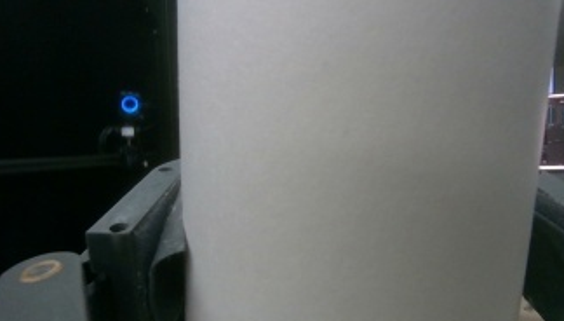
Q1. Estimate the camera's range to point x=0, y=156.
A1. 110.0cm.

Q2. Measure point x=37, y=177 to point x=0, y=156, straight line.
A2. 10.6cm.

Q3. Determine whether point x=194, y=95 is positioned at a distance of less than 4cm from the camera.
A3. No.

